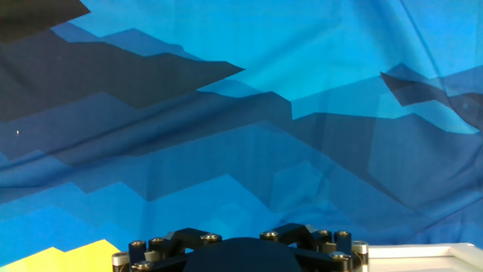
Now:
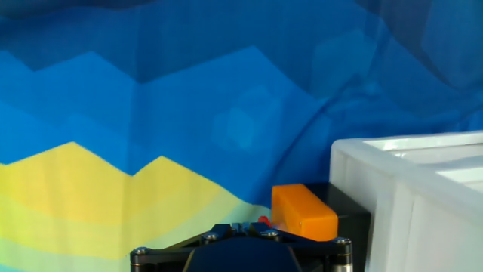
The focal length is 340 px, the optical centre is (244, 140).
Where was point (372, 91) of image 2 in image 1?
[326, 207]
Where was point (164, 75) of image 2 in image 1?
[165, 195]
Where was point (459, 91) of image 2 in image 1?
[414, 207]
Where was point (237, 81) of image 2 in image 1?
[215, 199]
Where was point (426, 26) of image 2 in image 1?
[370, 156]
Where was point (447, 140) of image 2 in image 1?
[405, 251]
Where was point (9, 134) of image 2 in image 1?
[68, 232]
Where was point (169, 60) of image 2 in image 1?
[168, 185]
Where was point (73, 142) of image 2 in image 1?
[104, 239]
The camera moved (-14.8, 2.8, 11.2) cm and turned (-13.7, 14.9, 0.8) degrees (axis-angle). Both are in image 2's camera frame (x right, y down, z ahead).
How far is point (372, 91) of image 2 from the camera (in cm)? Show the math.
Same point in image 1: (326, 207)
Lens distortion: small
Corrected for the turn = (326, 207) rotated by (13.7, -14.9, -0.8) degrees = (235, 123)
Disparity in x = 235 - 372 = -137 px
Pixels from centre = 235 - 244 = -9 px
Depth = (focal length * move right - pixels from centre * move ahead) / disparity = (340 * (-14.8) - (-9) * 11.2) / (-137) = (-5032 - (-100.8)) / (-137) = -4931.2 / (-137) = 36.0 cm
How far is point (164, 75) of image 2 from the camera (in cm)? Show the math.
Same point in image 1: (165, 195)
Lens distortion: small
Corrected for the turn = (165, 195) rotated by (13.7, -14.9, -0.8) degrees = (65, 116)
Disparity in x = 65 - 164 = -99 px
Pixels from centre = 65 - 244 = -179 px
Depth = (focal length * move right - pixels from centre * move ahead) / disparity = (340 * (-14.8) - (-179) * 11.2) / (-99) = (-5032 - (-2004.8)) / (-99) = -3027.2 / (-99) = 30.6 cm
